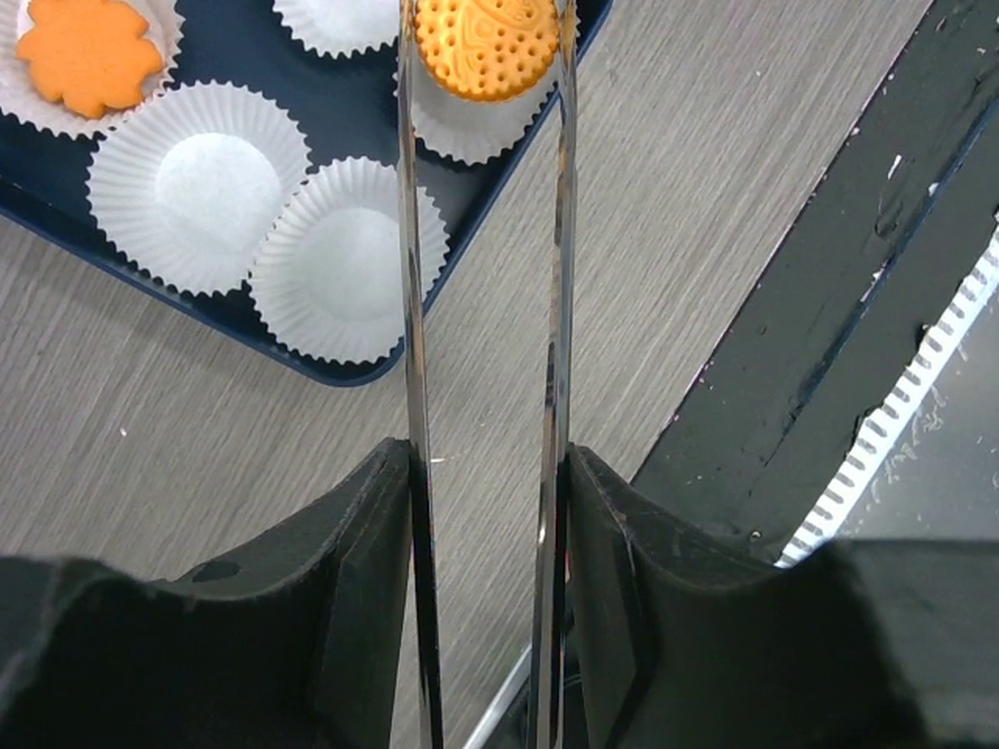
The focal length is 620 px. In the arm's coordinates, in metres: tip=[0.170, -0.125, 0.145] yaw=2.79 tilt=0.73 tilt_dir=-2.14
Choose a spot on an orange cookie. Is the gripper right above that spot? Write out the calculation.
Orange cookie: at (88, 55)
Spot straight below the gripper: (435, 370)
Offset right in the image: about -0.122 m
Offset up in the image: about 0.119 m
Image right, in the arm's axes = (cos(yaw), sin(yaw)) = (cos(2.79), sin(2.79)) = (-0.939, 0.344)
Image up, in the arm's axes = (-sin(yaw), cos(yaw)) = (-0.344, -0.939)
Move = offset right * image right + offset up * image up = -0.122 * (-0.939, 0.344) + 0.119 * (-0.344, -0.939) = (0.074, -0.154) m
Target = tip + move = (0.170, -0.125) + (0.074, -0.154) = (0.244, -0.279) m
Length of the move = sqrt(0.074^2 + (-0.154)^2) = 0.171 m
Lined up (within 0.02 m)? 0.171 >= 0.02, so no
